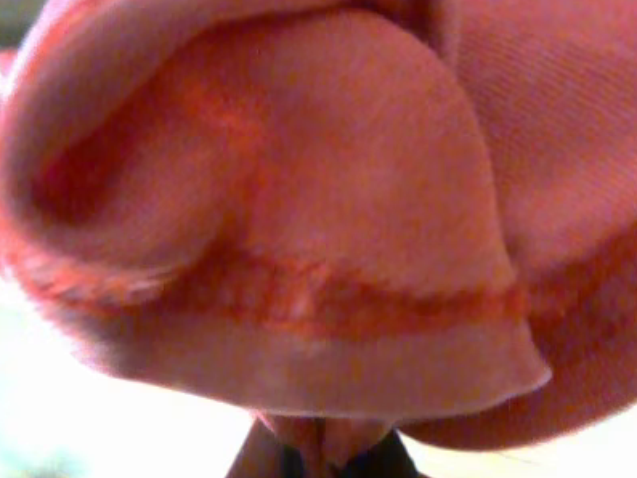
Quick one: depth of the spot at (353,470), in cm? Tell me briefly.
The z-distance from the camera to the spot at (353,470) is 6.3cm.

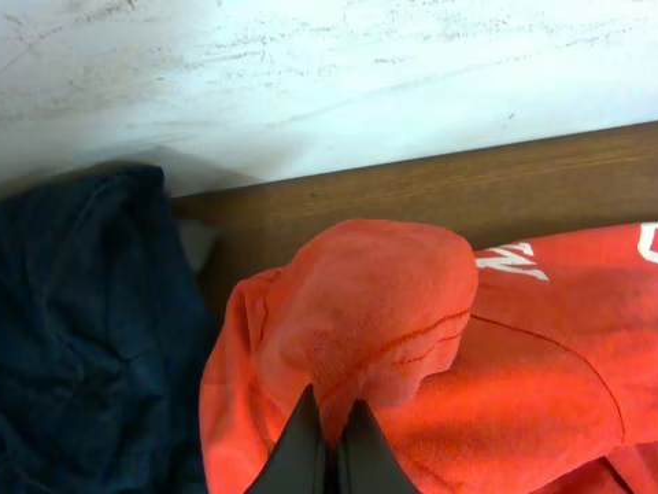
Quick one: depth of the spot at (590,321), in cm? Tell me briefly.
The z-distance from the camera to the spot at (590,321) is 22.5cm.

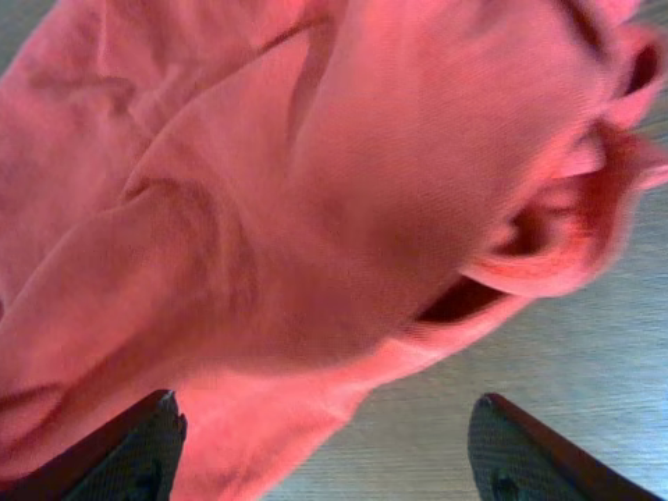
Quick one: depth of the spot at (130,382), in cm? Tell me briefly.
The z-distance from the camera to the spot at (130,382) is 16.3cm.

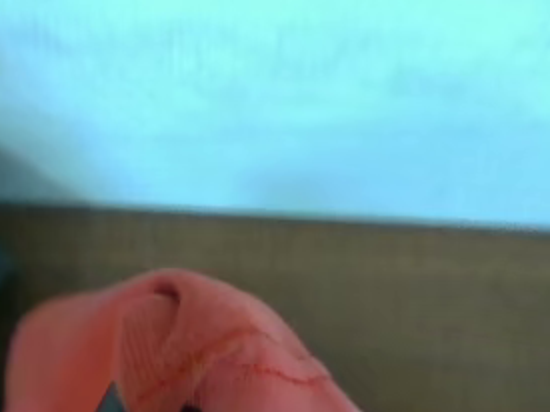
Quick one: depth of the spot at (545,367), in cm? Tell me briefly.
The z-distance from the camera to the spot at (545,367) is 33.9cm.

